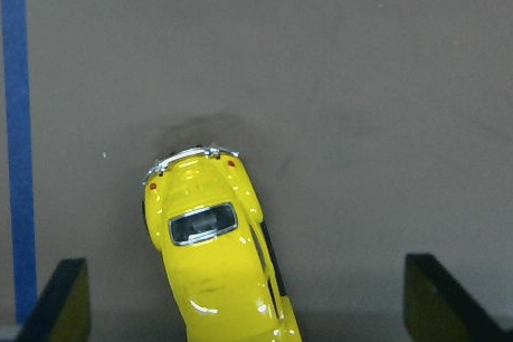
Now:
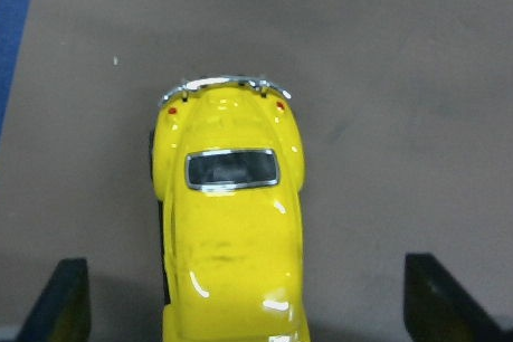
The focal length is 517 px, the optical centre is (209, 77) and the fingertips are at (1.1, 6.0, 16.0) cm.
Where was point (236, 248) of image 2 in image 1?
[216, 281]
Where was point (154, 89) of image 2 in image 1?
[139, 170]
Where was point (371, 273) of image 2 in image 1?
[339, 266]
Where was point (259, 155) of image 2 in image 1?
[221, 208]
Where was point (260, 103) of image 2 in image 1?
[216, 165]
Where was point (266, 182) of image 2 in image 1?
[229, 228]
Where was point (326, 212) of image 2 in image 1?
[292, 227]
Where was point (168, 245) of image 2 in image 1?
[172, 286]
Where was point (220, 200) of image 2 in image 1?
[198, 249]
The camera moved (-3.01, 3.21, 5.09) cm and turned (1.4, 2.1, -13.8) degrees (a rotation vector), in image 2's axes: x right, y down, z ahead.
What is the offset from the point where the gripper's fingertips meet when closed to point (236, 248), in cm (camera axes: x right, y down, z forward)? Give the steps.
Same point in image 1: (216, 281)
Lens distortion: small
Corrected for the turn = (216, 281) rotated by (-1.4, -2.1, 13.8) degrees = (146, 289)
Parallax in x = 146 - 236 = -90 px
Pixels from centre = 146 - 209 = -63 px
Depth = (focal length * move right - pixels from centre * move ahead) / parallax = (517 * (-3.01) - (-63) * 5.09) / (-90) = (-1556.17 - (-320.67)) / (-90) = -1235.5 / (-90) = 13.7 cm
Right of the camera = (x - centre x) * depth / focal length = (236 - 209) * 13.7 / 517 = 0.7 cm
Down from the camera = (y - centre y) * depth / focal length = (248 - 77) * 13.7 / 517 = 4.5 cm
Offset = (right, down, depth) - fingertips = (0.7, 4.5, 13.7) - (1.1, 6.0, 16.0) = (-0.4, -1.5, -2.3) cm
Is that point where the fingertips would close? maybe
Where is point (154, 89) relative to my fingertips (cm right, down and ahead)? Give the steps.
Same point in image 1: (139, 170)
Lens distortion: small
Corrected for the turn = (139, 170) rotated by (-1.4, -2.1, 13.8) degrees = (97, 162)
Parallax in y = 162 - 89 = 73 px
Pixels from centre = 162 - 77 = 85 px
Depth = (focal length * move down - pixels from centre * move ahead) / parallax = (517 * 3.21 - 85 * 5.09) / 73 = (1659.57 - 432.65) / 73 = 1226.92 / 73 = 16.8 cm
Right of the camera = (x - centre x) * depth / focal length = (154 - 209) * 16.8 / 517 = -1.8 cm
Down from the camera = (y - centre y) * depth / focal length = (89 - 77) * 16.8 / 517 = 0.4 cm
Offset = (right, down, depth) - fingertips = (-1.8, 0.4, 16.8) - (1.1, 6.0, 16.0) = (-2.9, -5.6, 0.8) cm
Is that point where the fingertips would close? no
